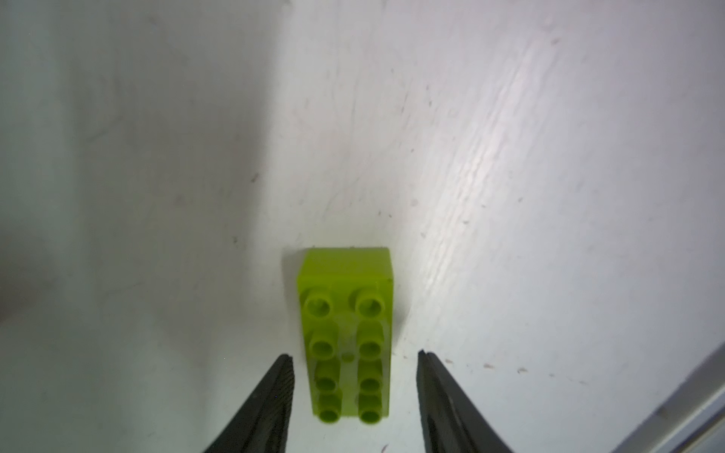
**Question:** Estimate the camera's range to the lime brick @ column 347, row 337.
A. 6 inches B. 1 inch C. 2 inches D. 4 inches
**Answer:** D

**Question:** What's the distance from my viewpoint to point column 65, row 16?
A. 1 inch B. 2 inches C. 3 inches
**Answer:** C

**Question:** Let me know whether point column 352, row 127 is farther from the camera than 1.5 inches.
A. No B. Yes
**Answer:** B

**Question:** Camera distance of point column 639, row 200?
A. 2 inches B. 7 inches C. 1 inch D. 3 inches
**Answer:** D

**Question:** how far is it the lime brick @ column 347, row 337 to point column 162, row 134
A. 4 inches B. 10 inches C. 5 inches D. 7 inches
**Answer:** A

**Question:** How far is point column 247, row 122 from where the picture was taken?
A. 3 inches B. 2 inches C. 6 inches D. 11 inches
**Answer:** A

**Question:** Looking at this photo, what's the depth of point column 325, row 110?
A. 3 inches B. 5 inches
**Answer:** A

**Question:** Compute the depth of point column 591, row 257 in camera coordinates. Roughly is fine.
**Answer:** 4 inches

